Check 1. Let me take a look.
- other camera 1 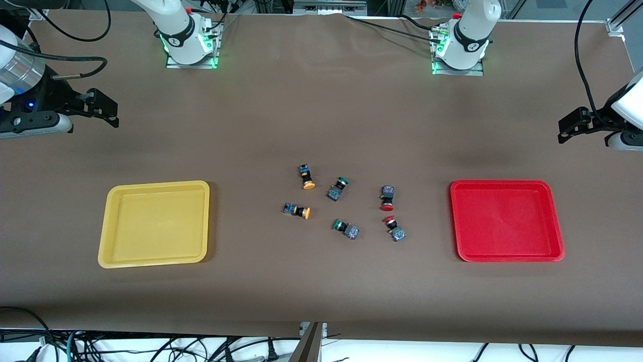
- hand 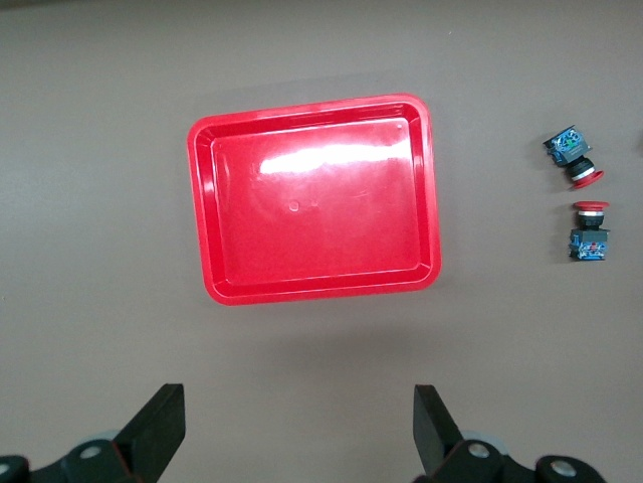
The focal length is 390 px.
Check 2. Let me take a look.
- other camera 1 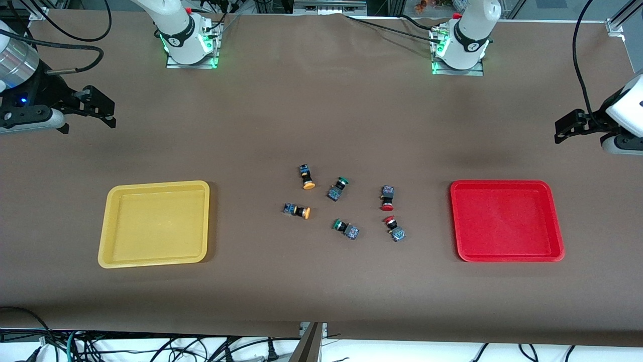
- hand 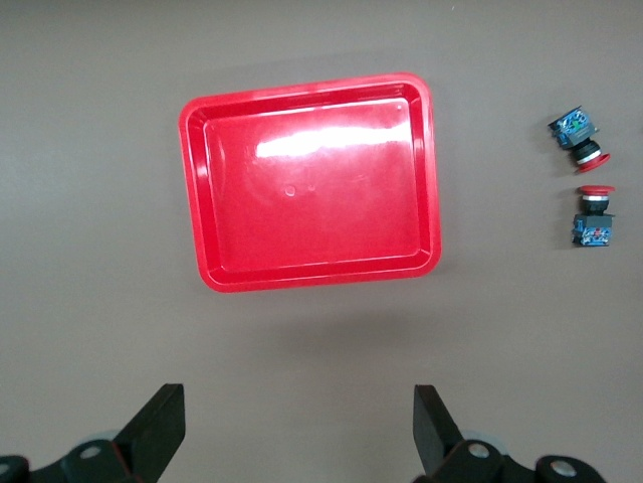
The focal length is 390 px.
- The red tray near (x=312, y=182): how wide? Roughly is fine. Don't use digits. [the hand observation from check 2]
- three hundred thirty-one millimetres
